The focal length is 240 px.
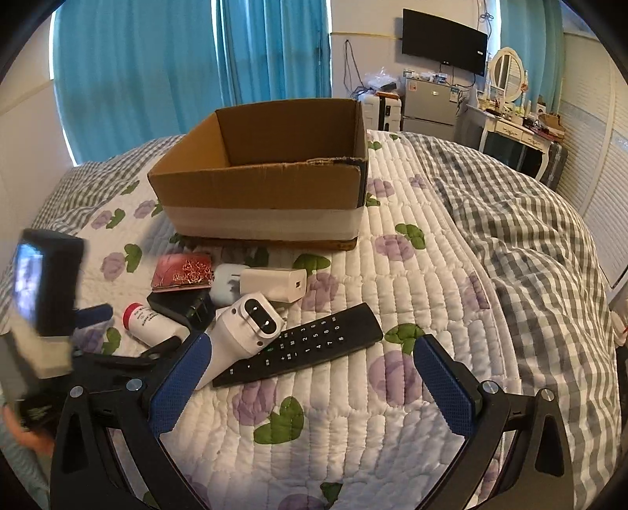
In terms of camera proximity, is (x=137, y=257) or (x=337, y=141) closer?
(x=137, y=257)

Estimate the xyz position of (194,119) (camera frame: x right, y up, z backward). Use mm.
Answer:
(-864, 1037, -1363)

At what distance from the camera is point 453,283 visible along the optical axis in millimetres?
195

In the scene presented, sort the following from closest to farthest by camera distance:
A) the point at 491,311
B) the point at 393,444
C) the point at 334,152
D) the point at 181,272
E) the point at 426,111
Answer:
1. the point at 393,444
2. the point at 491,311
3. the point at 181,272
4. the point at 334,152
5. the point at 426,111

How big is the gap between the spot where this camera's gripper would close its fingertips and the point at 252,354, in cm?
7.4

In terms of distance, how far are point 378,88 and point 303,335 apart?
172.2 cm

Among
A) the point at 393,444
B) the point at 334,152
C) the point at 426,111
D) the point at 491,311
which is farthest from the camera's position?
the point at 426,111

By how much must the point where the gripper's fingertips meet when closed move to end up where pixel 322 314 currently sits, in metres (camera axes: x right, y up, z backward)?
(0.007, -0.010, -0.090)

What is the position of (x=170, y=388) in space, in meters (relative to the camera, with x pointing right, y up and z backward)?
(-0.049, -0.043, -0.064)

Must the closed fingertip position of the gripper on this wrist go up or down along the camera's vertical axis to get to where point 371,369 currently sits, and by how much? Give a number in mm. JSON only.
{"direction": "down", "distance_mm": 47}

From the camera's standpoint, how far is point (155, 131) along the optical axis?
103.5 centimetres

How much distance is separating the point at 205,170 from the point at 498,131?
1.931 meters

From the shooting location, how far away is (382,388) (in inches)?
6.42

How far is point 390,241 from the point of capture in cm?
26.3

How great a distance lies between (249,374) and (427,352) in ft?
0.473

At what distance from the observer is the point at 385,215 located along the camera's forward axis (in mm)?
296

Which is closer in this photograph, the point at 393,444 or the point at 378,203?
the point at 393,444

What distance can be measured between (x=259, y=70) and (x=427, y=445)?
2.382 meters

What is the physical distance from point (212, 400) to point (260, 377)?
0.056 m

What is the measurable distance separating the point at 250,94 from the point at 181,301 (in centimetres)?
222.8

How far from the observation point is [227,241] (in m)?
0.263

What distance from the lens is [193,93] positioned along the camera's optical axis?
1258mm

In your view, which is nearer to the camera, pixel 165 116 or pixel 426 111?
pixel 165 116

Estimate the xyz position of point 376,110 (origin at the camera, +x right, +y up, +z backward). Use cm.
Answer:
(42.2, 103.0, -134.9)

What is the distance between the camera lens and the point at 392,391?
0.160 meters

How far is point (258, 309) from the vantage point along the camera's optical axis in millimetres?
170

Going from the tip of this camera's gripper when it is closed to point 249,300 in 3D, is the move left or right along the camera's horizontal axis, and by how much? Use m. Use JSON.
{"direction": "left", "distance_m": 0.048}
